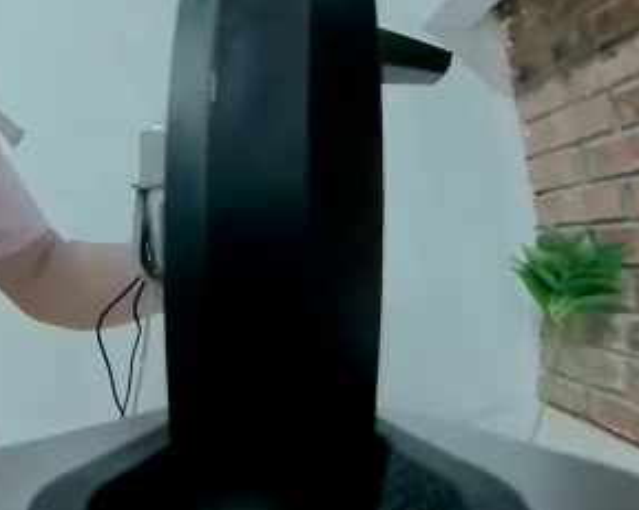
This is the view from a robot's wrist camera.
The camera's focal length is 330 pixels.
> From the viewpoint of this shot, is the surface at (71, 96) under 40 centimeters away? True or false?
False
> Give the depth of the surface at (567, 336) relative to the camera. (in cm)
47.1
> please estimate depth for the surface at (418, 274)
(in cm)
50.6
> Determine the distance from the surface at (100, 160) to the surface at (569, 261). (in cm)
76.1
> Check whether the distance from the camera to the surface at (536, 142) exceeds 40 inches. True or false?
False
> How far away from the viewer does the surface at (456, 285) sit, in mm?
508
